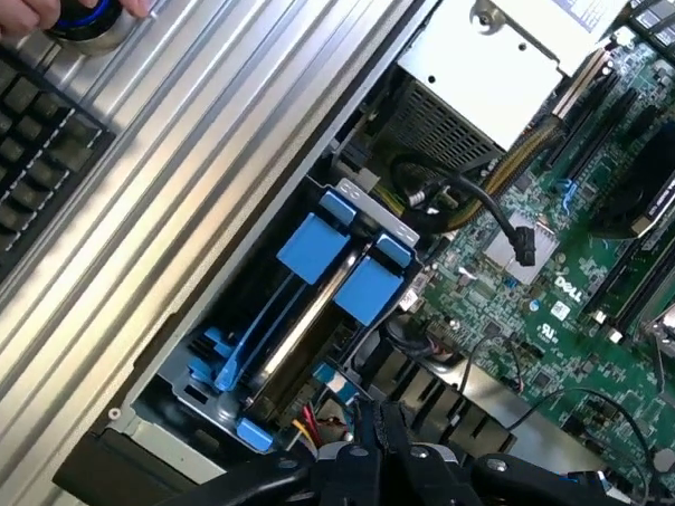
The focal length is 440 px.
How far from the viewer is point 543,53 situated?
0.191 meters

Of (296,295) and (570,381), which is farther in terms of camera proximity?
(570,381)

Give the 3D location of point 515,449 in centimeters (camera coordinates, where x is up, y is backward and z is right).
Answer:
(-16.5, -36.4, 15.0)

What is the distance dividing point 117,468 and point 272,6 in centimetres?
33.6

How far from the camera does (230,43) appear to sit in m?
0.349

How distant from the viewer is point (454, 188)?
1.079 feet

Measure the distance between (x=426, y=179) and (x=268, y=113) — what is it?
13.8 centimetres

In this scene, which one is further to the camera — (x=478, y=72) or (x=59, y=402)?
(x=59, y=402)

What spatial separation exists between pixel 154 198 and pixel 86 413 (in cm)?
18.2

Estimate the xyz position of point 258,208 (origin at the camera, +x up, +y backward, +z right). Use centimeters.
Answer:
(1.9, -18.3, -3.3)

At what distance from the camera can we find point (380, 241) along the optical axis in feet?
0.642

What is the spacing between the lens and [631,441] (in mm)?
355

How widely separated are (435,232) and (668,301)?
9.08 inches

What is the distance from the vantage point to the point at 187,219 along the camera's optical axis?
0.352 metres

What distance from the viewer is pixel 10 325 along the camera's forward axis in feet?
1.132

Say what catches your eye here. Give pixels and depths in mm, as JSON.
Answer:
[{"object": "green motherboard", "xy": [569, 315], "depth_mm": 349}]

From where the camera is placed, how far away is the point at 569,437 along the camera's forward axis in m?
0.363

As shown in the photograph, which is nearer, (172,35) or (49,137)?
(49,137)
